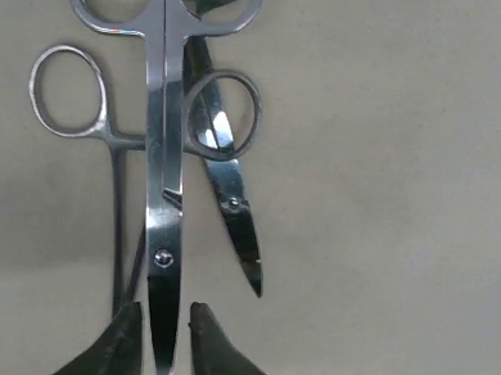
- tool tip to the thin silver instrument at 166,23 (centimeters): 8
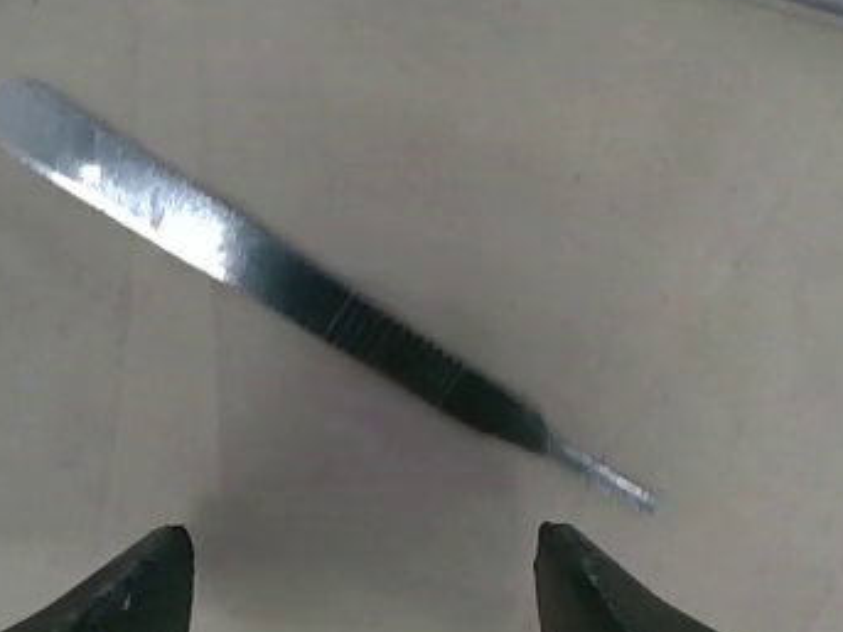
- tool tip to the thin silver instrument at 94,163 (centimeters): 7
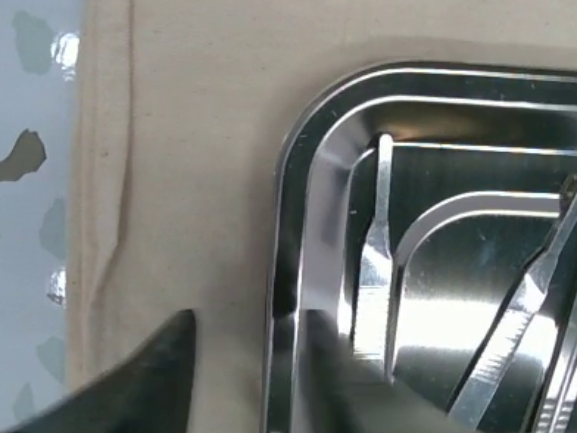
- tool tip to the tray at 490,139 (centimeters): 8
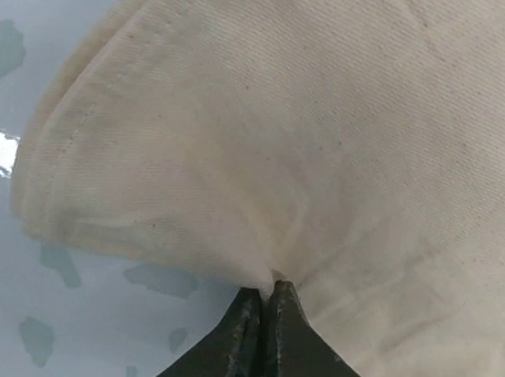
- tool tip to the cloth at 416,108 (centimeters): 7
